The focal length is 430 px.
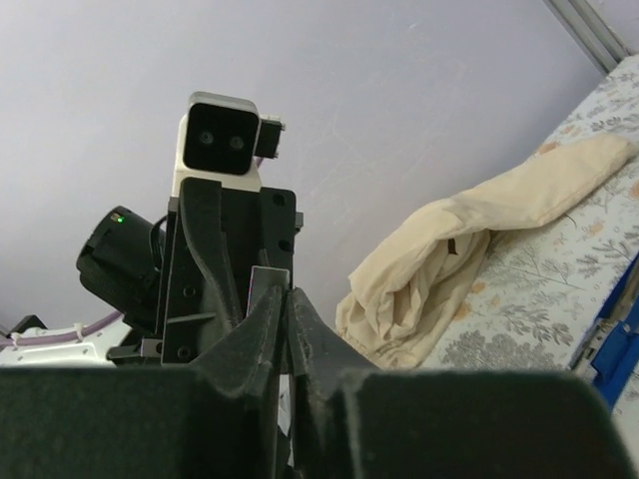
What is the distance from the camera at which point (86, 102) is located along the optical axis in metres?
0.624

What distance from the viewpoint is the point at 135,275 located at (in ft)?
0.931

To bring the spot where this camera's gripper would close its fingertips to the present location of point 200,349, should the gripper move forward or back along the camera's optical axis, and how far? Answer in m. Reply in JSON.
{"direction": "forward", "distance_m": 0.053}

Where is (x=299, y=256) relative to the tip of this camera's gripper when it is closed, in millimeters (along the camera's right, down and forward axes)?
(-24, 10, 579)

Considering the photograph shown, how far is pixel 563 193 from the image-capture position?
54.9 centimetres

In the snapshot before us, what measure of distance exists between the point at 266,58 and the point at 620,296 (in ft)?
1.784

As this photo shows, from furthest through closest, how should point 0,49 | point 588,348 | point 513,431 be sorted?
point 0,49
point 588,348
point 513,431

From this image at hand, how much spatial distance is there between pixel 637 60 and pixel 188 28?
66.6 cm

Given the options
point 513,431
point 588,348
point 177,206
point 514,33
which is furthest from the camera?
point 514,33

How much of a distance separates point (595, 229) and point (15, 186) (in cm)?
78.5

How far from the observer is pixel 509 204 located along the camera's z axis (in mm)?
614

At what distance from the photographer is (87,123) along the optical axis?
0.629 metres

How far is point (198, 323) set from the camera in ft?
0.658

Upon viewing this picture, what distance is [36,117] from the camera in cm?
61.5

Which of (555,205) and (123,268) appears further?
(555,205)

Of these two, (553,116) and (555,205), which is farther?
(553,116)

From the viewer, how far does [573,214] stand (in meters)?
0.537

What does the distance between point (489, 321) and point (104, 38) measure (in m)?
0.653

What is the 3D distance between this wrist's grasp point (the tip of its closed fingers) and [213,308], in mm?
52

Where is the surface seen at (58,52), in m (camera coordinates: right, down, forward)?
(-0.384, -0.275, 0.604)

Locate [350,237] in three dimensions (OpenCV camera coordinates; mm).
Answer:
(51, -4, 738)

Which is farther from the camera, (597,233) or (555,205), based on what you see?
(555,205)

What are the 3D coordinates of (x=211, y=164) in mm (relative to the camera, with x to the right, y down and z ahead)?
(-66, -46, 257)

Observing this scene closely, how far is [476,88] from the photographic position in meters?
0.726

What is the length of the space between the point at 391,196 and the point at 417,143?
0.096 metres

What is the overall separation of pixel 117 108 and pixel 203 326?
55.8 cm

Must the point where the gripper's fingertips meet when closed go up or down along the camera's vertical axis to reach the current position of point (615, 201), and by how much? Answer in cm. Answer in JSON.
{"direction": "up", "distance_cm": 6.2}
